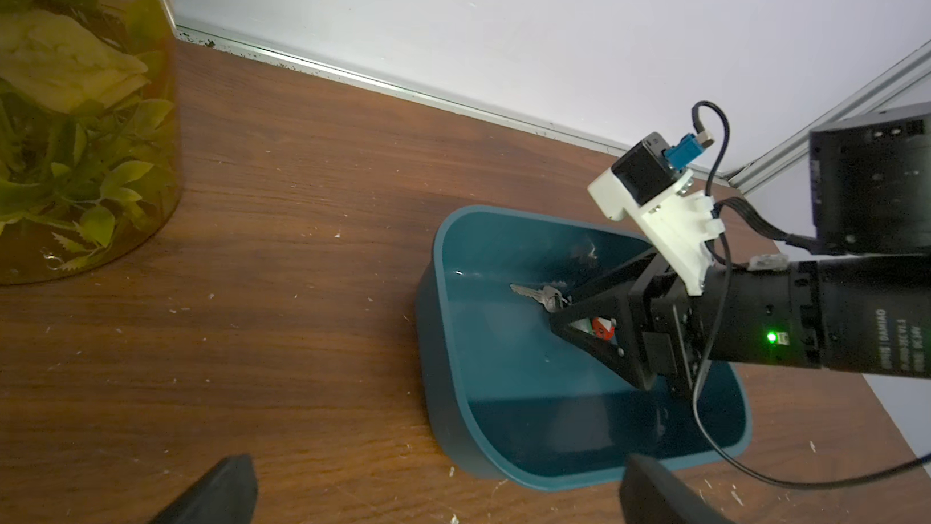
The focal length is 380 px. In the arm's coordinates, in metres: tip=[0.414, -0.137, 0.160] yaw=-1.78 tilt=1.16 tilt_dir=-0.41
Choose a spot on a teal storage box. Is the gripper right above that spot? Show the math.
Teal storage box: at (537, 418)
Spot straight below the gripper: (317, 512)
Gap right in the picture ≈ 0.148 m
Gap up in the picture ≈ 0.057 m
Picture right, in the arm's axes = (cos(yaw), sin(yaw)) = (cos(-1.78), sin(-1.78)) = (-0.208, -0.978)
Picture up, in the arm's axes = (-sin(yaw), cos(yaw)) = (0.978, -0.208)
Move = gap right × picture right + gap up × picture up = 0.148 × (-0.208, -0.978) + 0.057 × (0.978, -0.208) = (0.025, -0.157) m
New position = tip + move = (0.414, -0.137) + (0.025, -0.157) = (0.439, -0.294) m
Distance to move = √(0.025² + (-0.157)²) = 0.159 m
Lined up (within 0.02 m)? 0.159 ≥ 0.02, so no
